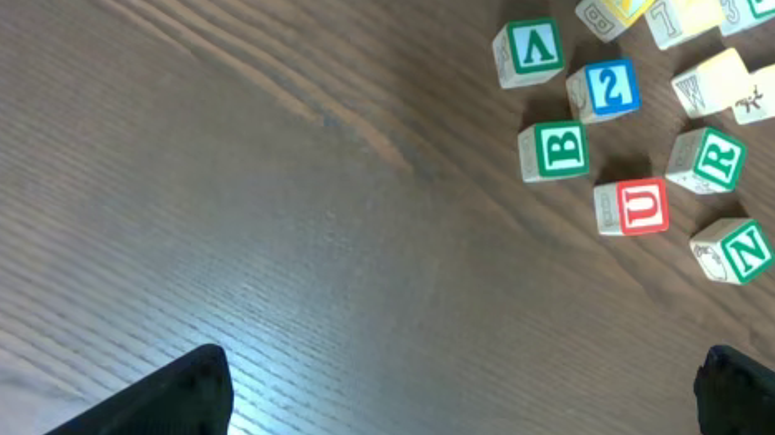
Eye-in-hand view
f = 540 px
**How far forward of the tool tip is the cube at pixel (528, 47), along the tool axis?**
232 millimeters

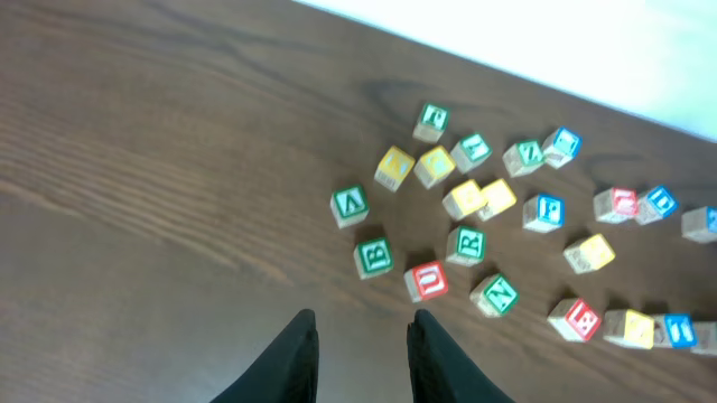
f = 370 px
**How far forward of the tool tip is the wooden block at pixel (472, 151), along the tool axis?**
317 millimeters

